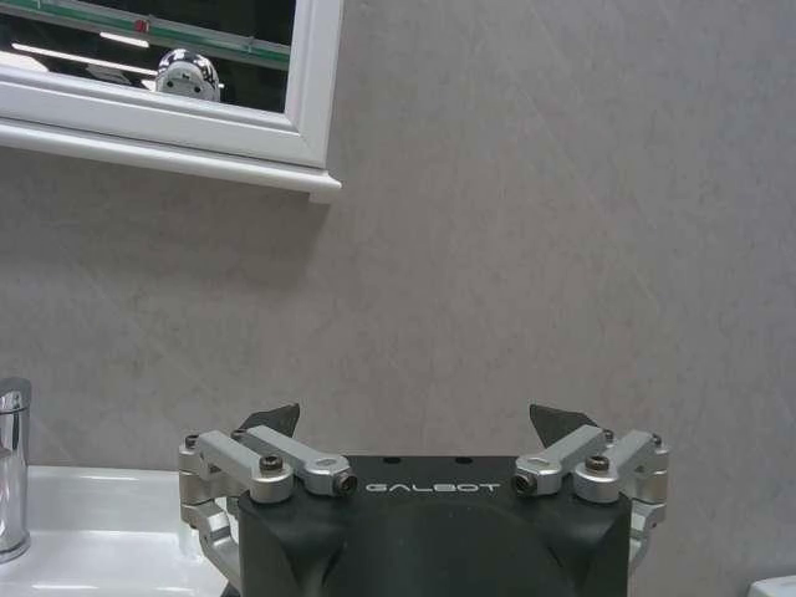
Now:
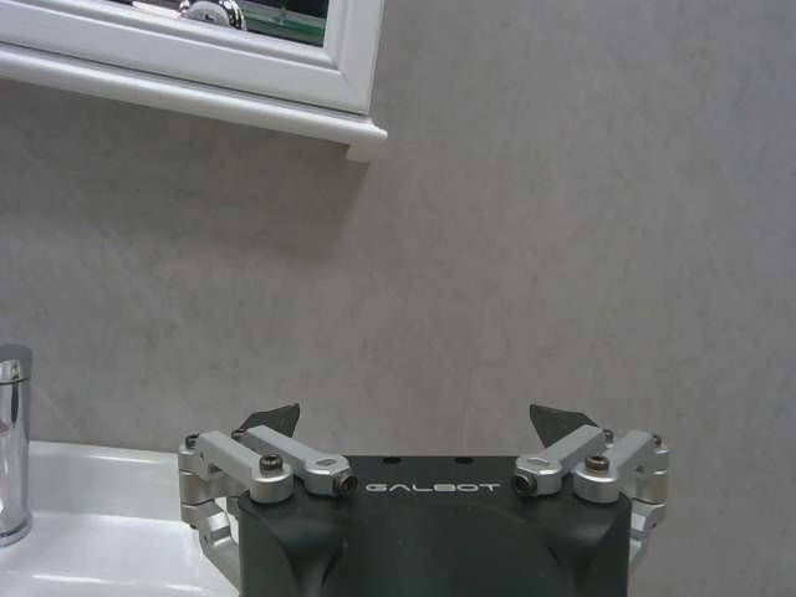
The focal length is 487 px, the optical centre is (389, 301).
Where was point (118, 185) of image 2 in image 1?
[105, 232]
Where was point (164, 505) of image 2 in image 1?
[153, 519]
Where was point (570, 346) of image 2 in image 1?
[515, 359]
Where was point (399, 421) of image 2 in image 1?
[365, 432]
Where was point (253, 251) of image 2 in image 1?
[228, 286]
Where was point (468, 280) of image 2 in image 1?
[421, 304]
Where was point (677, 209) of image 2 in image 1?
[602, 235]
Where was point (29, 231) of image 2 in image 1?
[24, 275]
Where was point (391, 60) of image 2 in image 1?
[345, 115]
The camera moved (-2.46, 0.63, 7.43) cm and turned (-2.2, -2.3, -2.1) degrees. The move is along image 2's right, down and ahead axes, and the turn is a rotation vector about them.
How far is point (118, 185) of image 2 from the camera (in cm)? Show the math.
In image 1: (105, 232)
Lens distortion: small
Corrected for the turn = (105, 232) rotated by (2.2, 2.3, 2.1) degrees = (132, 205)
Shift in y = 205 - 185 = 20 px
Pixels from centre = 205 - 301 = -96 px
Depth = (focal length × move down - pixels from centre × move ahead) / shift = (487 × 0.63 - (-96) × 7.43) / 20 = (306.81 - (-713.28)) / 20 = 1020.09 / 20 = 51.0 cm
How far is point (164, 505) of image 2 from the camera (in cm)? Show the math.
In image 1: (153, 519)
Lens distortion: small
Corrected for the turn = (153, 519) rotated by (2.2, 2.3, 2.1) degrees = (173, 485)
Shift in y = 485 - 505 = -20 px
Pixels from centre = 485 - 301 = 184 px
Depth = (focal length × move down - pixels from centre × move ahead) / shift = (487 × 0.63 - 184 × 7.43) / (-20) = (306.81 - 1367.12) / (-20) = -1060.31 / (-20) = 53.0 cm
